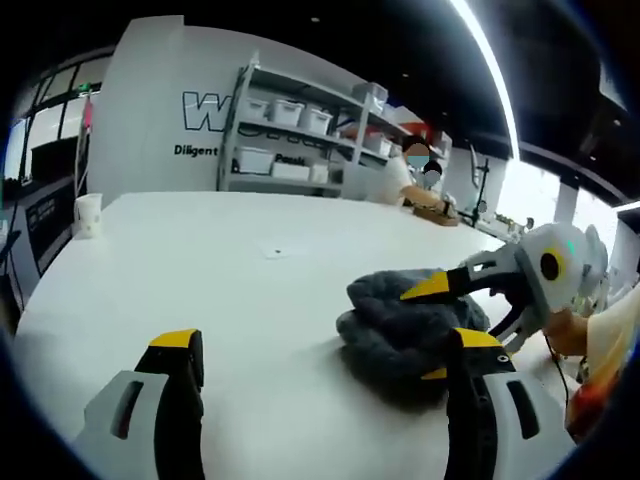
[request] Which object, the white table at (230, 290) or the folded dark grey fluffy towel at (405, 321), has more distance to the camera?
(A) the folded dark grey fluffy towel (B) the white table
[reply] (B)
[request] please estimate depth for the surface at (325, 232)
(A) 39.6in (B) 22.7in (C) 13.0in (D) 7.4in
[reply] (B)
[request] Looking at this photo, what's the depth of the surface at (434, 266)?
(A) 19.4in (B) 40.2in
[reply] (A)
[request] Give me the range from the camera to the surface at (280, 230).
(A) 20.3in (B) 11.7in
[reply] (A)
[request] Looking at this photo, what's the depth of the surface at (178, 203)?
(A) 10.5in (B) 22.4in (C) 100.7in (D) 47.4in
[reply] (B)
